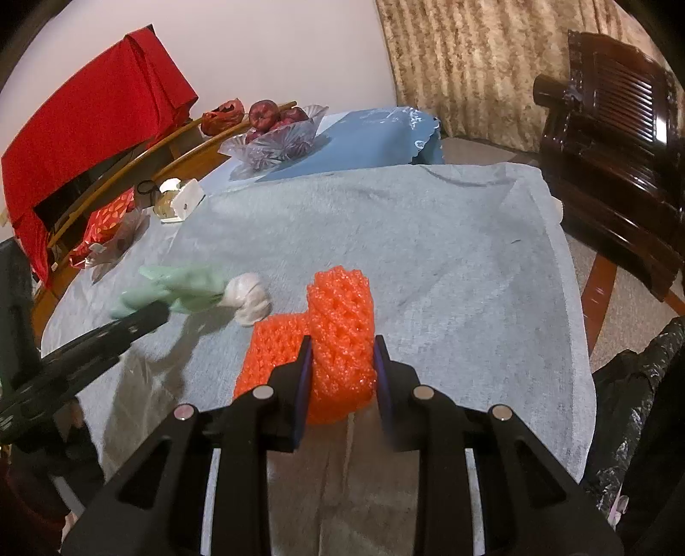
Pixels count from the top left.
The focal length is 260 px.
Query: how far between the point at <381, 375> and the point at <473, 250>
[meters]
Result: Approx. 0.157 meters.
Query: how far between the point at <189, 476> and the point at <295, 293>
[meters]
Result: Approx. 0.189 meters.
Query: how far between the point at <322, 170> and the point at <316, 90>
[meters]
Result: Approx. 1.611 meters.
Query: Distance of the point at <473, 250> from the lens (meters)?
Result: Approx. 0.199 meters.
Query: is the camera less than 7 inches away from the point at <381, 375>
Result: Yes.
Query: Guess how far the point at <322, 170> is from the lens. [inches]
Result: Approx. 17.3 inches.
